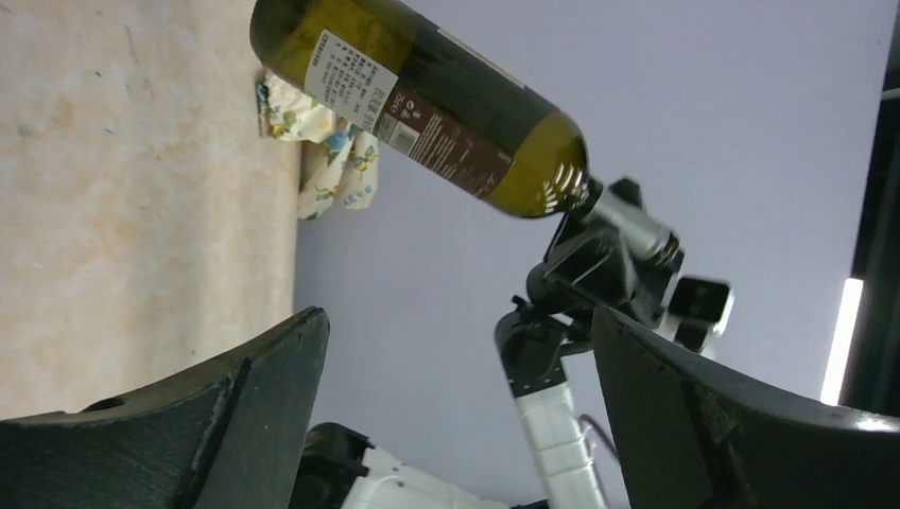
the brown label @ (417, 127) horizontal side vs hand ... Left
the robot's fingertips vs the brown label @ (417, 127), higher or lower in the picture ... Lower
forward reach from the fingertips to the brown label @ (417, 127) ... 14.5 centimetres
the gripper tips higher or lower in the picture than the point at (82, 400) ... Higher
